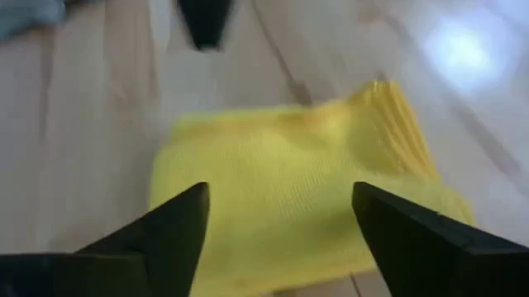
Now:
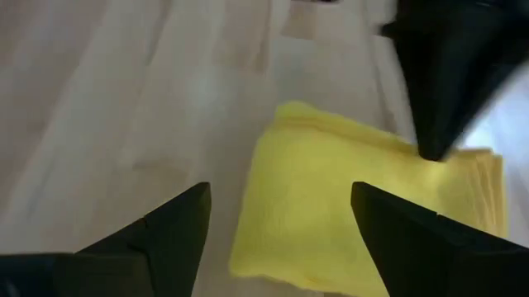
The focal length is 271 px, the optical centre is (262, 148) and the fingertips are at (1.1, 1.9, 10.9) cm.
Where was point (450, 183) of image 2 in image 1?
[355, 130]
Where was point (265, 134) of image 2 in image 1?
[161, 152]
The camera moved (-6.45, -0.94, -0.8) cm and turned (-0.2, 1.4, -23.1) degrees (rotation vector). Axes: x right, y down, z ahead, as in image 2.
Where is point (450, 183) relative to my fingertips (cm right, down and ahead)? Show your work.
In image 1: (355, 130)
Lens distortion: small
Without the rotation = (355, 130) rotated by (0.2, -1.4, 23.1) degrees = (348, 166)
Shift in x = 348 - 450 = -102 px
Pixels from centre = 348 - 262 = 86 px
Depth = (focal length * move right - pixels from centre * move ahead) / shift = (271 * (-6.45) - 86 * (-0.8)) / (-102) = (-1747.95 - (-68.8)) / (-102) = -1679.15 / (-102) = 16.5 cm
Right of the camera ≈ 11.6 cm
Down from the camera ≈ 2.2 cm
From the fingertips = (right, down, depth) - fingertips = (11.6, 2.2, 16.5) - (1.1, 1.9, 10.9) = (10.5, 0.3, 5.6) cm
Between the fingers? no
